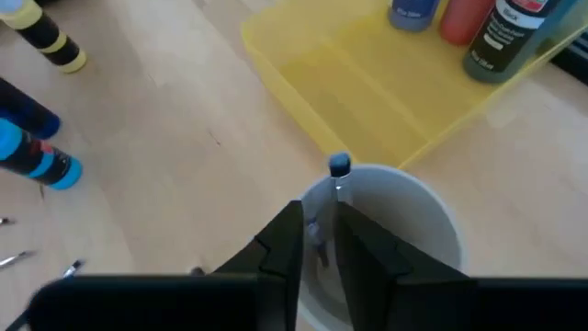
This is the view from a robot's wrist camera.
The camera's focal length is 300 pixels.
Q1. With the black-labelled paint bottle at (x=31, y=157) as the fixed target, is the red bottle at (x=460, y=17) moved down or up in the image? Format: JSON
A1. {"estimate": "down"}

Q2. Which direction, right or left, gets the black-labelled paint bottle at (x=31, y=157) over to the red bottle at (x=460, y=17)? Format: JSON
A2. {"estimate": "right"}

